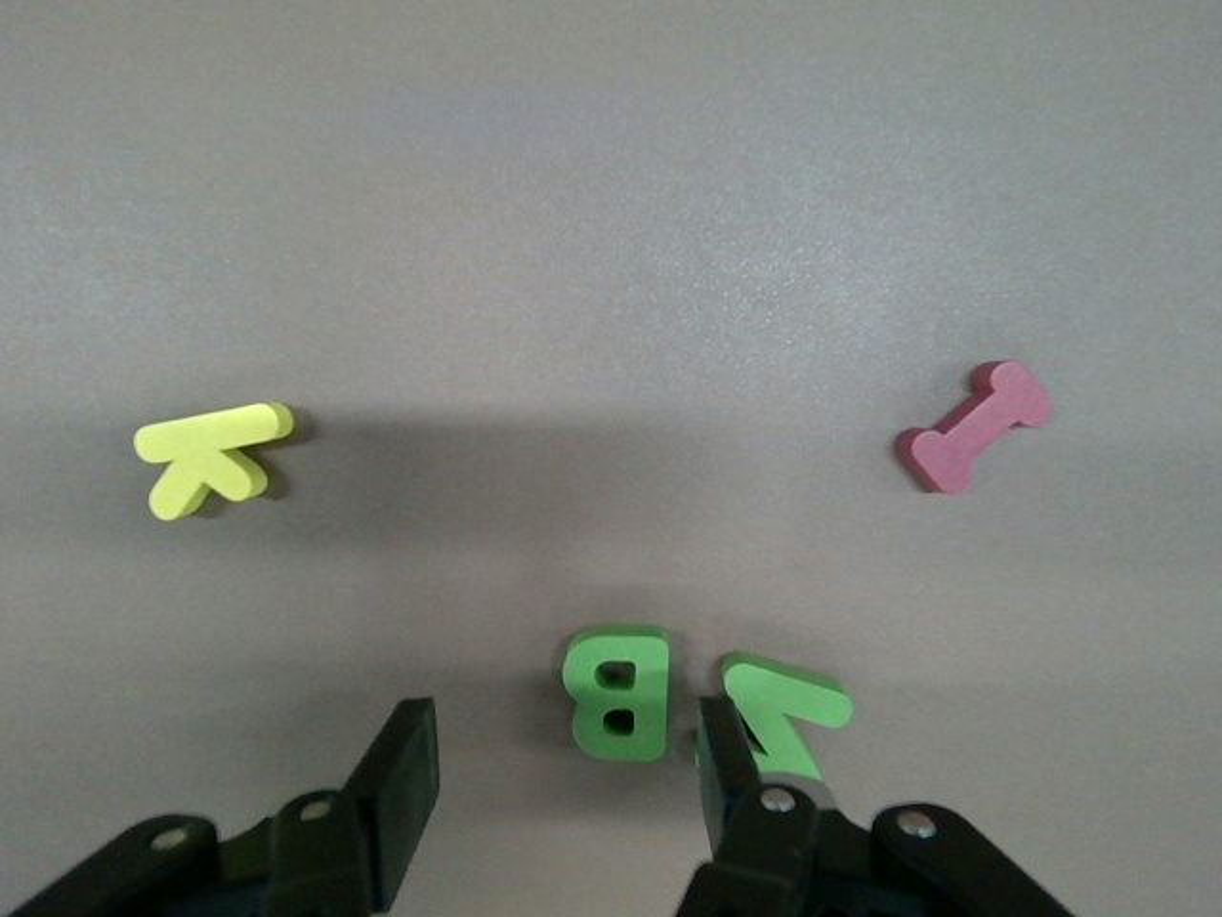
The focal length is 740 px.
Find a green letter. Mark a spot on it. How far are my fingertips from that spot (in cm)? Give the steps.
Where the fingertips would meet: pixel (566, 730), depth ≈ 16.4 cm
Green letter: pixel (617, 663), depth ≈ 17.7 cm
Forward = object depth − fingertip depth = 17.7 − 16.4 = 1.3 cm
Right of the fingertips ≈ 1.1 cm
Down from the fingertips ≈ -1.1 cm
Total distance = √(forward² + right² + down²) = √(1.3² + 1.1² + (-1.1)²) = 2.0 cm
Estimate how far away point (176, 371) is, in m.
0.170
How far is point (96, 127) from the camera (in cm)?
16.4
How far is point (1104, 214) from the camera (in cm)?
16.8
